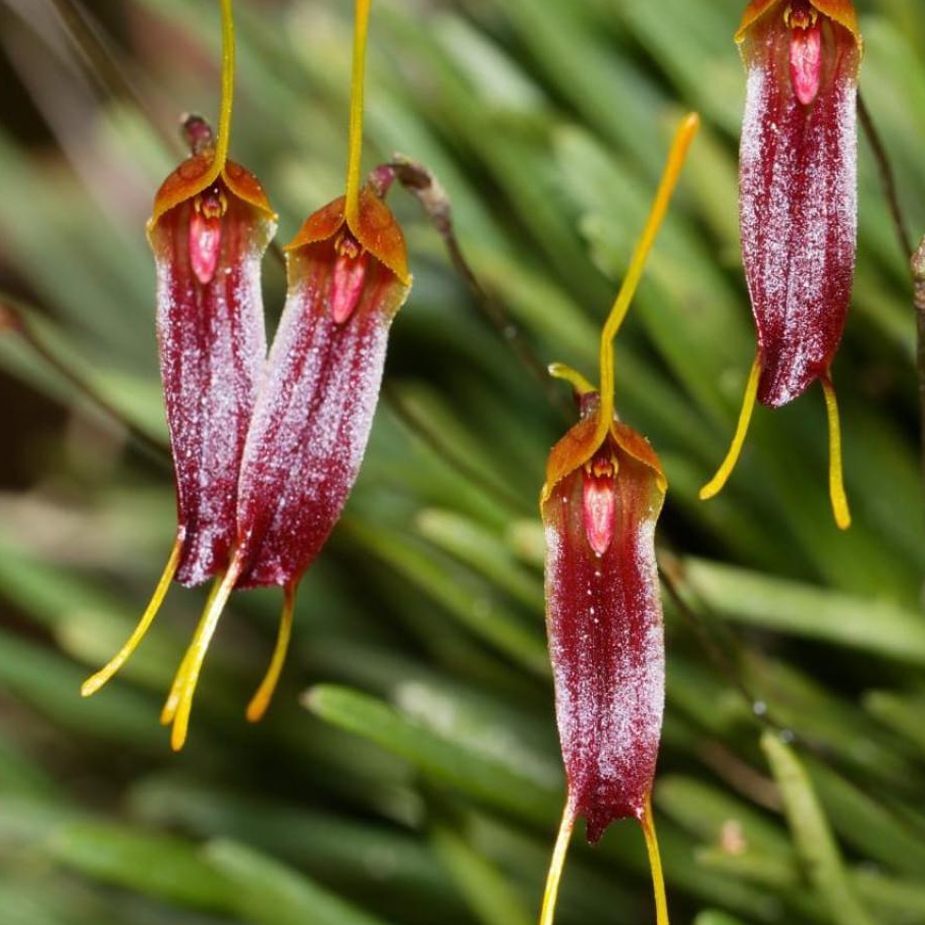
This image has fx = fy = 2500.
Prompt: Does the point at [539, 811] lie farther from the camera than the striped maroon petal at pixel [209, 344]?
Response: Yes

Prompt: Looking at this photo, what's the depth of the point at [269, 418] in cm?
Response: 9.4 centimeters

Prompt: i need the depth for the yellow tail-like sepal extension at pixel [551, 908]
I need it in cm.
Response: 8.8 centimeters

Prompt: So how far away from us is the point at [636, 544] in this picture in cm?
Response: 9.2 centimeters

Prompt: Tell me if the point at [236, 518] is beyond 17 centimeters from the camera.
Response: No

